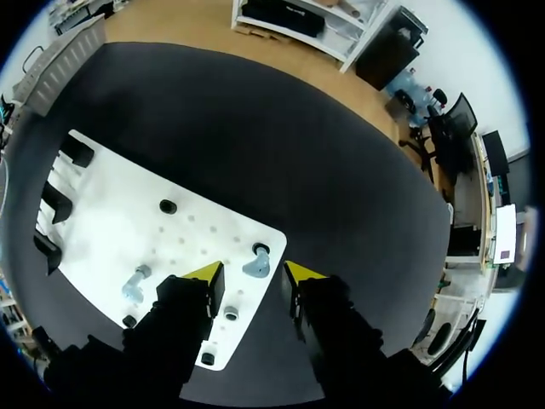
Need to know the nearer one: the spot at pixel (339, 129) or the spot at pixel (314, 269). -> the spot at pixel (314, 269)
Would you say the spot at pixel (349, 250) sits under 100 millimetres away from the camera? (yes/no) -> no
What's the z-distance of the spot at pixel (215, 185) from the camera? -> 150 millimetres
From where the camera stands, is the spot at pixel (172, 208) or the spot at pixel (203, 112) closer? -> the spot at pixel (172, 208)
